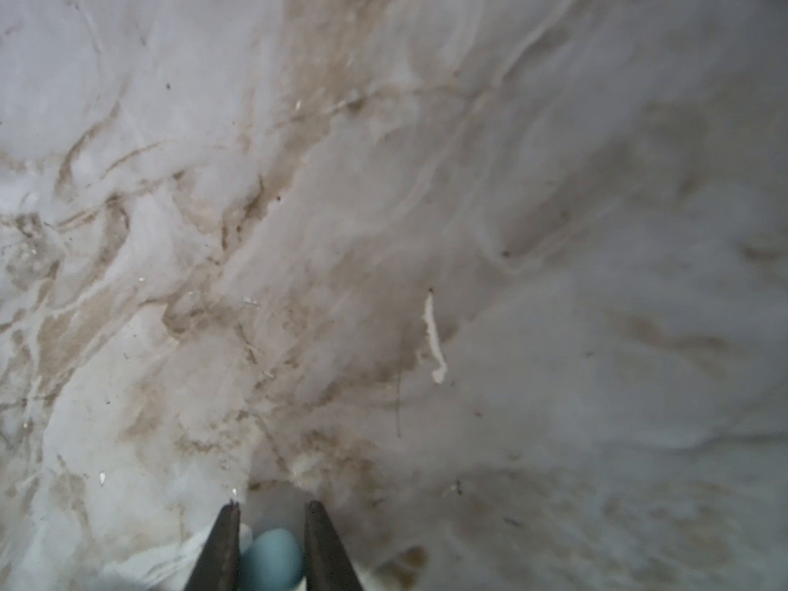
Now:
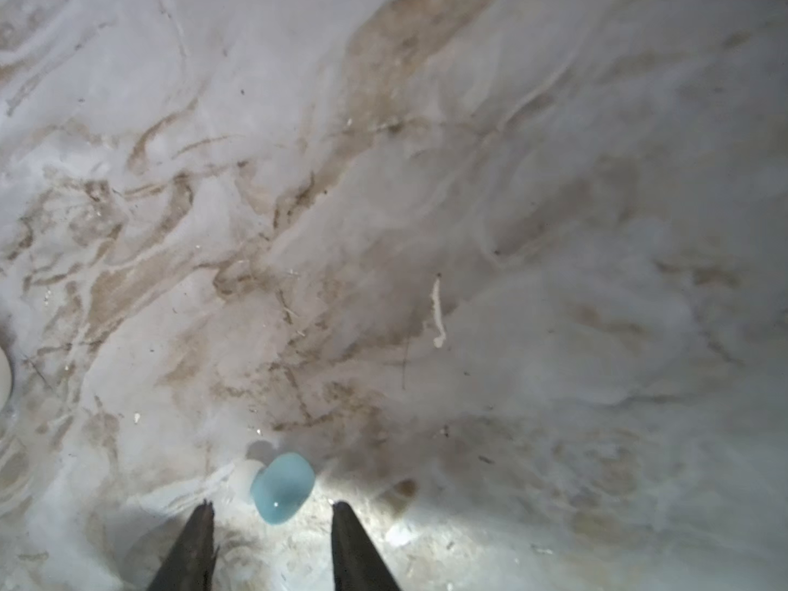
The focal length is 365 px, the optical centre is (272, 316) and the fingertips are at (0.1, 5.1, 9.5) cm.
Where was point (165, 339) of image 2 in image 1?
[120, 389]
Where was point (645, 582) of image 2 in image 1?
out of view
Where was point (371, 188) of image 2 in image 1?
[333, 187]
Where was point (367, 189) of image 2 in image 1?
[329, 189]
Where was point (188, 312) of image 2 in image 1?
[141, 357]
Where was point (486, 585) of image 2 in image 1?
out of view
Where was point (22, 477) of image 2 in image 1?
out of view
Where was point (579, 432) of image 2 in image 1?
[641, 486]
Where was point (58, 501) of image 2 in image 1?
[37, 567]
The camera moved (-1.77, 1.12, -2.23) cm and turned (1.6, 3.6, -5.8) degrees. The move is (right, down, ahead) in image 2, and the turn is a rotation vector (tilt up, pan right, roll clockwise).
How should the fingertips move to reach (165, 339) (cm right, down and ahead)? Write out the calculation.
In image 1: (120, 389)
Lens distortion: small
Without the rotation = (120, 389) rotated by (-1.6, -3.6, 5.8) degrees = (84, 384)
Shift in x = 84 - 165 = -81 px
Pixels from centre = 84 - 272 = -188 px
Depth = (focal length * move right - pixels from centre * move ahead) / shift = (365 * (-1.77) - (-188) * (-2.23)) / (-81) = (-646.05 - 419.24) / (-81) = -1065.29 / (-81) = 13.2 cm
Right of the camera = (x - centre x) * depth / focal length = (165 - 272) * 13.2 / 365 = -3.9 cm
Down from the camera = (y - centre y) * depth / focal length = (339 - 316) * 13.2 / 365 = 0.8 cm
Offset = (right, down, depth) - fingertips = (-3.9, 0.8, 13.2) - (0.1, 5.1, 9.5) = (-4.0, -4.3, 3.7) cm
Is that point where the fingertips would close? no
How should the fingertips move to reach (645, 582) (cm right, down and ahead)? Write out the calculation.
In image 1: out of view, so can't triangulate
Estimated depth ~ 9.5 cm
Right of the camera ~ 9.8 cm
Down from the camera ~ 6.5 cm
Offset = (right, down, depth) - fingertips = (9.8, 6.5, 9.5) - (0.1, 5.1, 9.5) = (9.7, 1.4, 0.0) cm
Is that point where the fingertips would close? no
